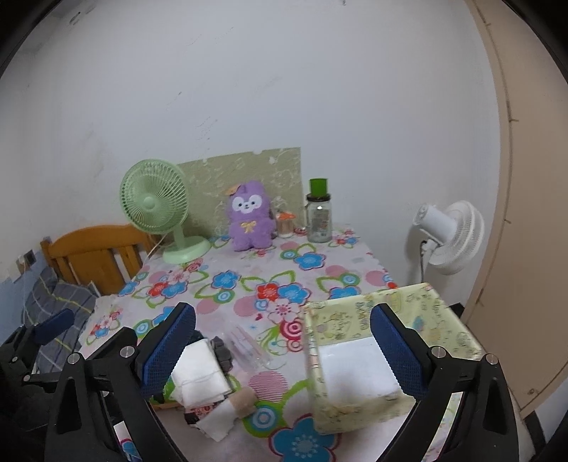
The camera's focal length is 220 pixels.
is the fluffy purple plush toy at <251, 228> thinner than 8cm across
Nope
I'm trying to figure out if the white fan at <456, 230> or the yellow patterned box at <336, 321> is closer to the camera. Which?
yellow patterned box
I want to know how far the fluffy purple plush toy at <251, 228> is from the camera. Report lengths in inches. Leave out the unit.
25.0
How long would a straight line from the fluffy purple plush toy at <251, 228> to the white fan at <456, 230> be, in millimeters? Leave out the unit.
701
